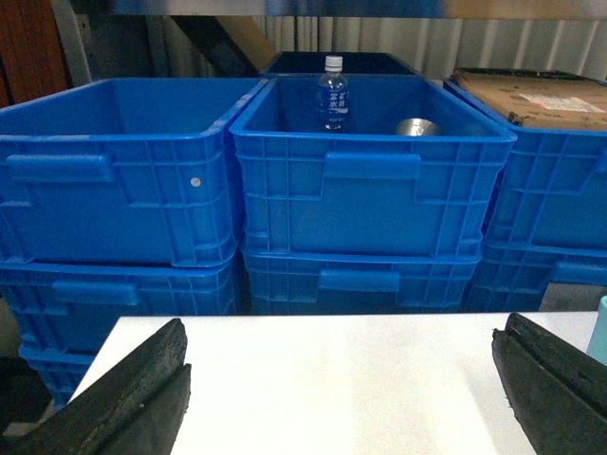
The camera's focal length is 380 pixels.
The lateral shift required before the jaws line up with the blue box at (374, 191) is 6.8 centimetres to the right.
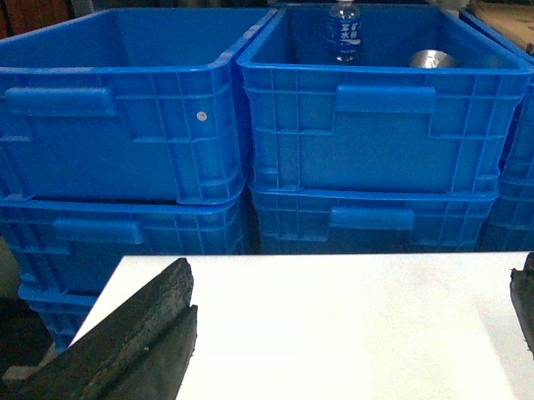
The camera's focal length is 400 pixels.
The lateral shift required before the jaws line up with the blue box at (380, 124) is 6.0 centimetres to the right.
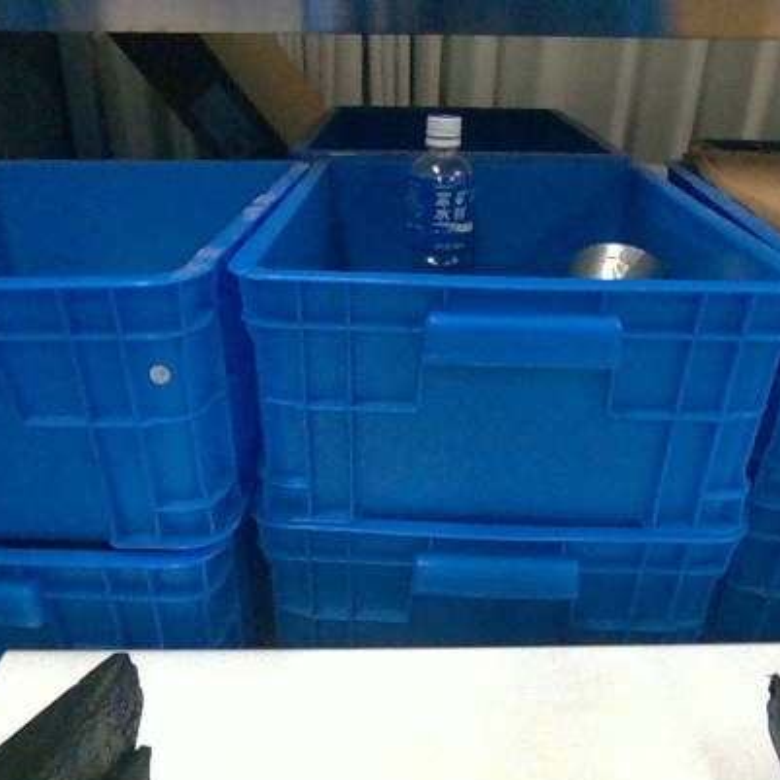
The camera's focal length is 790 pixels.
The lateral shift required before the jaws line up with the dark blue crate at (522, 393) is 6.5 centimetres to the right.
